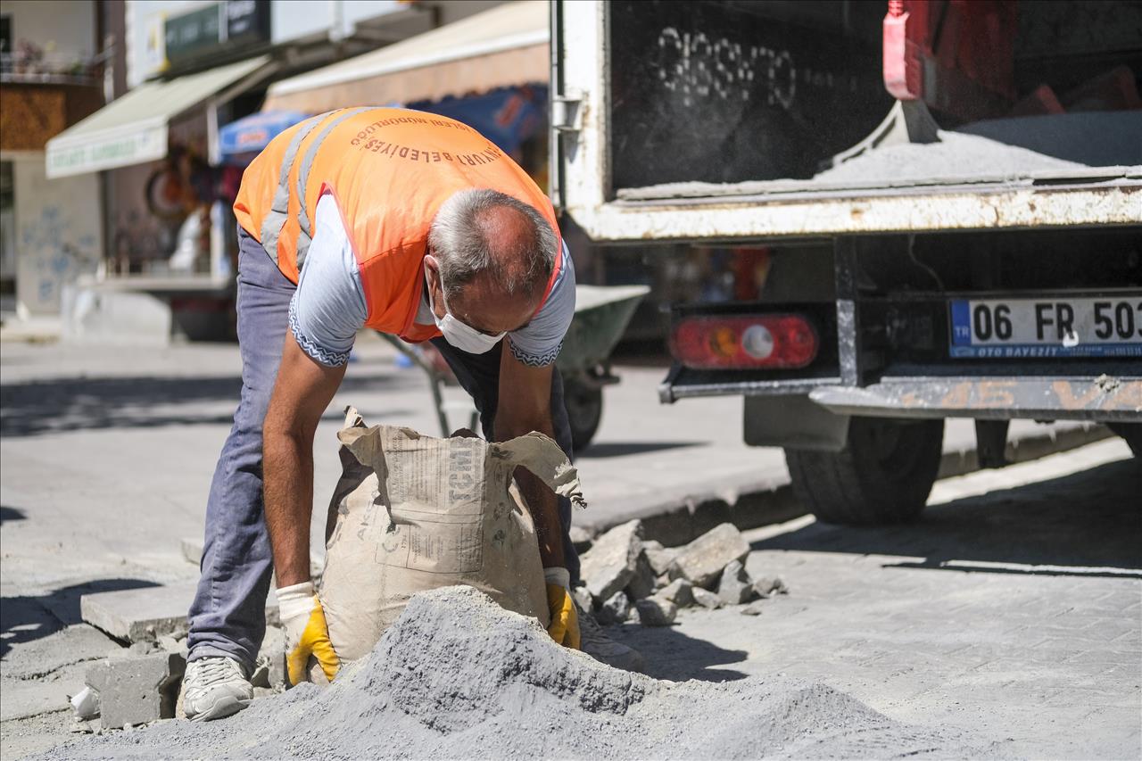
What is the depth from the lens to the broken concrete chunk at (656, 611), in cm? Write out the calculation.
Opposite edges: (636, 610), (677, 610)
Physical size parallel to the image plane: about 12.1 cm
Size in the image = 677 - 636 = 41 px
Focal length: about 1350 px
Distance = focal length * physical size / size in the image = 1350 * 12.1 / 41 = 398.4 cm
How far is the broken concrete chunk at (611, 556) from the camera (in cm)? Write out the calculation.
Opposite edges: (580, 576), (640, 532)
Physical size parallel to the image plane: about 22.5 cm
Size in the image = sqrt((640 - 580)^2 + (576 - 532)^2) = 74 px
Distance = focal length * physical size / size in the image = 1350 * 22.5 / 74 = 410.5 cm
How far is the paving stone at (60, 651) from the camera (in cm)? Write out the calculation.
Opposite edges: (0, 661), (120, 646)
Physical size parallel to the image plane: about 33.3 cm
Size in the image = sqrt((120 - 0)^2 + (661 - 646)^2) = 121 px
Distance = focal length * physical size / size in the image = 1350 * 33.3 / 121 = 371.5 cm
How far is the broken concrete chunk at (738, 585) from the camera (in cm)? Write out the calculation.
Opposite edges: (737, 559), (737, 605)
Physical size parallel to the image plane: about 14.2 cm
Size in the image = 605 - 559 = 46 px
Distance = focal length * physical size / size in the image = 1350 * 14.2 / 46 = 416.7 cm
